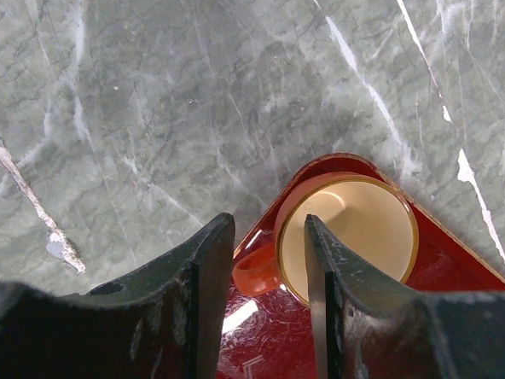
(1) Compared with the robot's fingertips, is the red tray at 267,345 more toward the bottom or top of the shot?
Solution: bottom
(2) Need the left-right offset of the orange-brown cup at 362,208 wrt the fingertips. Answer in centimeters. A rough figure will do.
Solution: right: 4 cm
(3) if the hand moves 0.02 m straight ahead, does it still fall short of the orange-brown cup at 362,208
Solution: no
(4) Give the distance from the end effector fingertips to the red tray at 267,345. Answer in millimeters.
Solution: 117 mm
